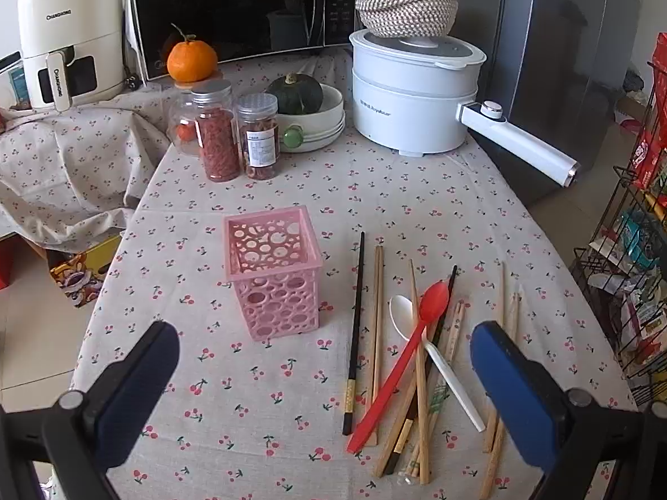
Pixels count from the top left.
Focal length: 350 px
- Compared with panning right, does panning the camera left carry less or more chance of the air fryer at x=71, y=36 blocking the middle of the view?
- more
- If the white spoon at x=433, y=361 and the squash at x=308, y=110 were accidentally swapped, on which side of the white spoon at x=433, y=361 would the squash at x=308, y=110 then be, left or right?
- right
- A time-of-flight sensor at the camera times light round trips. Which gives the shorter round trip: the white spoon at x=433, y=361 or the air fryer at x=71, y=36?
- the white spoon
